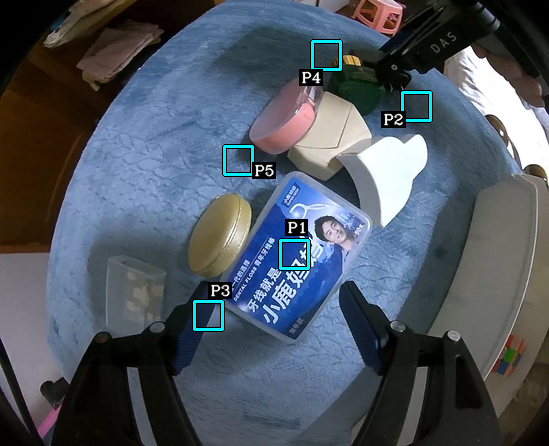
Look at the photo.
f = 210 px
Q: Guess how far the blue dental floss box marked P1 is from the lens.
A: approximately 10.6 cm
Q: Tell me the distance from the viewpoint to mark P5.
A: approximately 13.9 cm
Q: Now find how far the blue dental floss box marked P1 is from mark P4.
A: approximately 18.1 cm
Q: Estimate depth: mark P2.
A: approximately 14.1 cm
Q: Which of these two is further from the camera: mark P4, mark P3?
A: mark P4
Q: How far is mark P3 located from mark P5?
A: approximately 10.1 cm
